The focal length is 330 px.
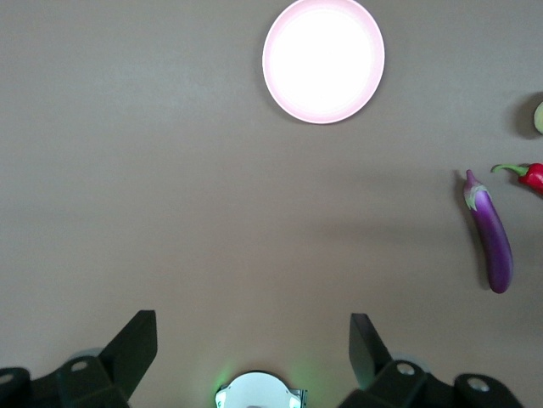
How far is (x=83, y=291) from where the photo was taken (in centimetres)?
68.1

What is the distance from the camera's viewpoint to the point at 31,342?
28.18 inches

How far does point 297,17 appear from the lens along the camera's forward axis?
530 millimetres

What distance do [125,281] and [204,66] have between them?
448 millimetres

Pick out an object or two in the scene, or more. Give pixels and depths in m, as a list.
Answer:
- pink plate (323, 60): 0.549 m

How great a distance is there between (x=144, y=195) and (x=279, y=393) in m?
0.497

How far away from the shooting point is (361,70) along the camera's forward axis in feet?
1.804

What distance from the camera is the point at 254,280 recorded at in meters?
0.658

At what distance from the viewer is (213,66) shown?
0.567 m

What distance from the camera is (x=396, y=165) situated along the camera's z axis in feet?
1.949

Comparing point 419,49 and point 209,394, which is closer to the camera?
point 419,49

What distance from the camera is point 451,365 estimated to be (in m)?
0.678

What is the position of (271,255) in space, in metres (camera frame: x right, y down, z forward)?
(-0.006, 0.093, 0.644)

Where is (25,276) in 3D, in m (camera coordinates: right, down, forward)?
(-0.519, 0.144, 0.679)

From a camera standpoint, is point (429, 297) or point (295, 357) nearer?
point (429, 297)

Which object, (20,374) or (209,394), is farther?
(209,394)

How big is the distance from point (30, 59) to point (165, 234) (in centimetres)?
38.5

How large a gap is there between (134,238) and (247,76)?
0.376 m
